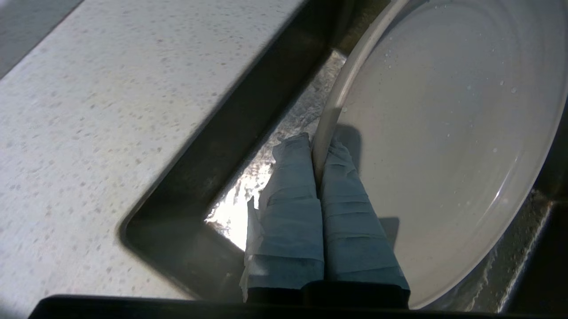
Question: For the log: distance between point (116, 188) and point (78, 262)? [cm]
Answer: 6.1 centimeters.

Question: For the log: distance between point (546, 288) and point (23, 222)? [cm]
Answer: 63.6 centimeters.

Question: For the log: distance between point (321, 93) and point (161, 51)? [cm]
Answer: 29.3 centimeters.

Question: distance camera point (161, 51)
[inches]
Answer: 9.8 inches.

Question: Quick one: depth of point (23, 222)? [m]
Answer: 0.216 meters.

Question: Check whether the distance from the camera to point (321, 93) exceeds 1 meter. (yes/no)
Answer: No.

